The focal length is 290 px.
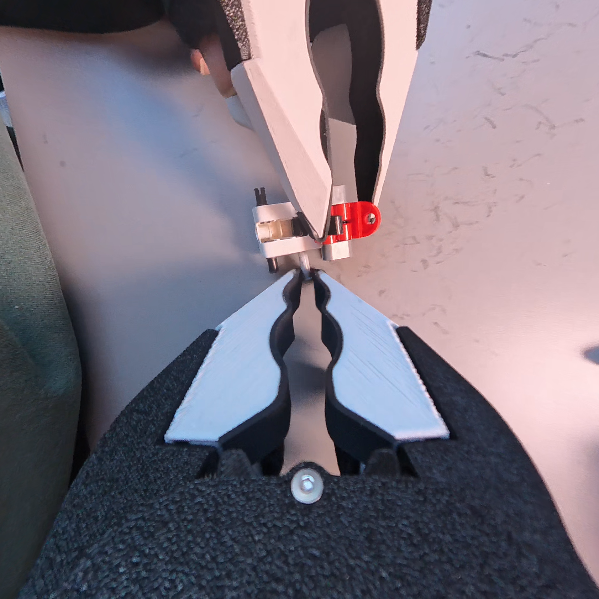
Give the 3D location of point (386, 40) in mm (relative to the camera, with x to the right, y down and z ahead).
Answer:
(31, -91, 100)

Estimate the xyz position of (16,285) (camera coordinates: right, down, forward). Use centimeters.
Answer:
(-12.5, -0.6, 13.2)

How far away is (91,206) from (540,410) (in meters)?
0.266

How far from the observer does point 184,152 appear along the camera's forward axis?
164 mm

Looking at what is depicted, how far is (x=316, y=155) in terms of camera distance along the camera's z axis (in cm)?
10.3

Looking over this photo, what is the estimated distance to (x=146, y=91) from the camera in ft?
0.550

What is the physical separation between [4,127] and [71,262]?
76 mm

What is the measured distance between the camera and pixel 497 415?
0.067 m

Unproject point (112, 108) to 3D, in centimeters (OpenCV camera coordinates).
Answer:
(-10.6, -10.9, 16.9)

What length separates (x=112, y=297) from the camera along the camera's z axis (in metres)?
0.164

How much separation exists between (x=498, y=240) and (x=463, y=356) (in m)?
0.064

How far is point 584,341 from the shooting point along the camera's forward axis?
143 millimetres

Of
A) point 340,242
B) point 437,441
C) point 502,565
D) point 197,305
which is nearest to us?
point 502,565

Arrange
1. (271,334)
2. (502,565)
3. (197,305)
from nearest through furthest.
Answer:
(502,565)
(271,334)
(197,305)

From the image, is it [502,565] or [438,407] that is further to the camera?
[438,407]

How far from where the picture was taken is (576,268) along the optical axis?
14.5 centimetres

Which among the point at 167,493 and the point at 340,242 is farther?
the point at 340,242

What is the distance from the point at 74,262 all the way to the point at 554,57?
0.286m

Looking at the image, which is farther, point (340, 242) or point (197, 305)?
point (197, 305)

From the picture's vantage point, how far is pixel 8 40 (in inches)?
6.88

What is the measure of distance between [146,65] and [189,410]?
197 millimetres

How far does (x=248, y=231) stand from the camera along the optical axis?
0.160 m
